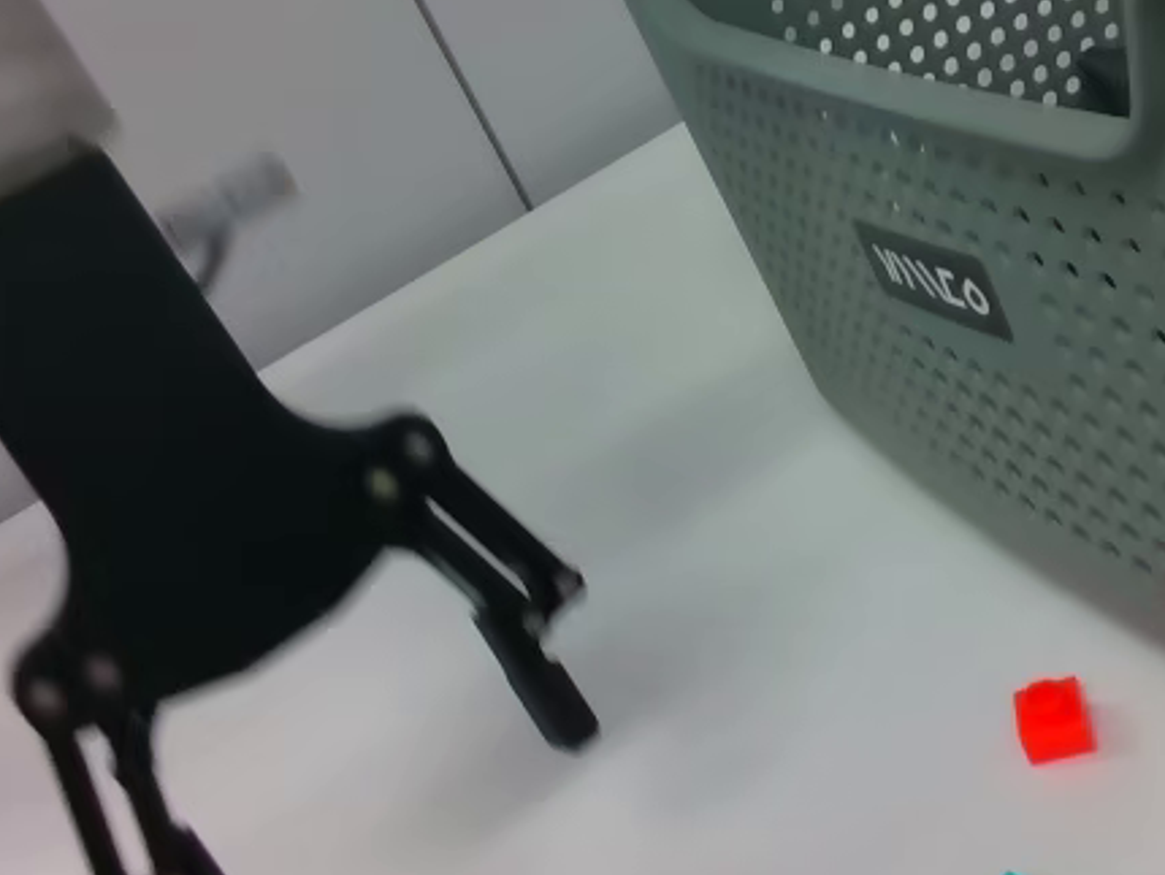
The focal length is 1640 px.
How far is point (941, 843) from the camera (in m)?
0.372
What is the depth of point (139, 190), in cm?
74.0
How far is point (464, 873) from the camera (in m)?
0.426
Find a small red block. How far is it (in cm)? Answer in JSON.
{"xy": [1052, 716], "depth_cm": 37.7}
